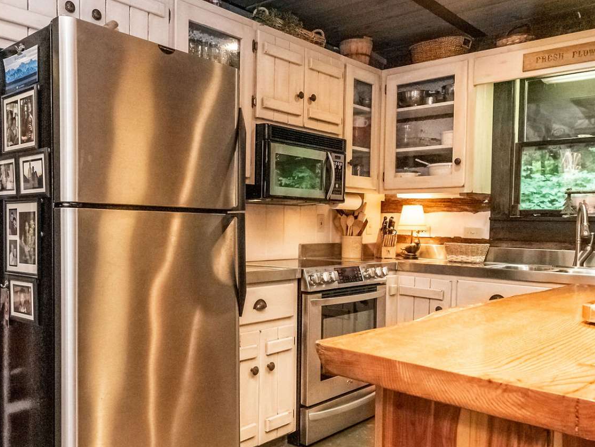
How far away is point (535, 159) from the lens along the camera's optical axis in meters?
3.71

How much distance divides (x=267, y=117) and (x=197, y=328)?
4.73 feet

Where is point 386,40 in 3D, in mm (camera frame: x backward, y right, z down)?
(-4175, 639, -1335)

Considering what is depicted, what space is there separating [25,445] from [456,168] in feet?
9.58

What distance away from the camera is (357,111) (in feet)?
12.5

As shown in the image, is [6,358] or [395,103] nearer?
[6,358]

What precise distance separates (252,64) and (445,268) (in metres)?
1.62

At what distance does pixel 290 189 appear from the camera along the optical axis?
3.13 m

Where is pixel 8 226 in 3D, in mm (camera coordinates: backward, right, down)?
(-1837, -1004, 9)

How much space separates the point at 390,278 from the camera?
348 cm

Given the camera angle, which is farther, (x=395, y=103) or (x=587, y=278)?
(x=395, y=103)

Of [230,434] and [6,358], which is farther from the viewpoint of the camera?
[230,434]

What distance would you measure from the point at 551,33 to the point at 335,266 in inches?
84.2

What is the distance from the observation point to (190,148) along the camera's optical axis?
200cm

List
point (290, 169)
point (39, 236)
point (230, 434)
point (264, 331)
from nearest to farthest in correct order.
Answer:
point (39, 236)
point (230, 434)
point (264, 331)
point (290, 169)

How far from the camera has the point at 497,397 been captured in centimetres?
86

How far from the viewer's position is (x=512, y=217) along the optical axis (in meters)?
3.74

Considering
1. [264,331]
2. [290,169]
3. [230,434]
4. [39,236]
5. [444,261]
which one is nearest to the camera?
[39,236]

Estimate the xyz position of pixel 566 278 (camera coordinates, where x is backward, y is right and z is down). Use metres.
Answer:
(-3.03, 1.40, 0.29)

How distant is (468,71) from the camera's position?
3.68 meters

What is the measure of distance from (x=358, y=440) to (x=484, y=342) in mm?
2040

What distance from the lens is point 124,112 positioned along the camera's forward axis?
1.78m

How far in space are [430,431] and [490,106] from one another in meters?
3.04
